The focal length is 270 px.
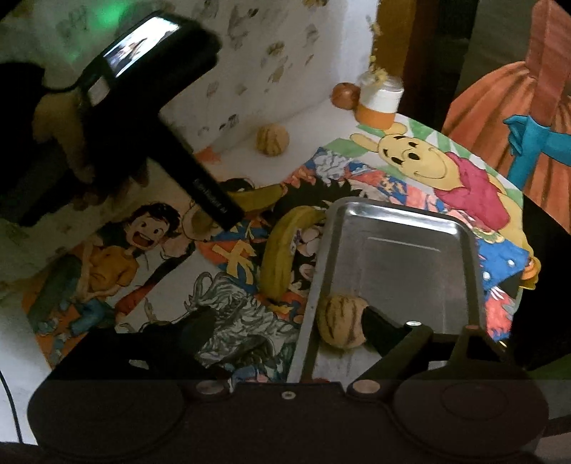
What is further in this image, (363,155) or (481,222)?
(363,155)

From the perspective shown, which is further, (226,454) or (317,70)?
(317,70)

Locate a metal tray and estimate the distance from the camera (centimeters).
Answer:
(400, 250), 30.7 centimeters

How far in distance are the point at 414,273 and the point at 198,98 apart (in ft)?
1.129

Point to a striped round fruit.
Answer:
(341,323)

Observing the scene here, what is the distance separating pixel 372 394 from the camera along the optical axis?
0.170 feet

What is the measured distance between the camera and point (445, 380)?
2.02 inches

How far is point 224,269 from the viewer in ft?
0.933

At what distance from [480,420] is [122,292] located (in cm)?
32.7

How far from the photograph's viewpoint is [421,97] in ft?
2.050

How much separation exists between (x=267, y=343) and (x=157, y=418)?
210 mm

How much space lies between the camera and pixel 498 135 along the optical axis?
51.5 centimetres

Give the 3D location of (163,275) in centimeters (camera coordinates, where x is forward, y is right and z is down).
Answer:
(28.2, -14.3, 3.3)

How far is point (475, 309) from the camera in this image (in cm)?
24.4

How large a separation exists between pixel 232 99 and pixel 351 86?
294 mm

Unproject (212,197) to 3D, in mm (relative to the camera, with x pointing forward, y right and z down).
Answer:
(187, -55, -35)

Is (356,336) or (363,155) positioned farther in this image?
(363,155)

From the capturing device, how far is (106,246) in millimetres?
295

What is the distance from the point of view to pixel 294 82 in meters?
0.436
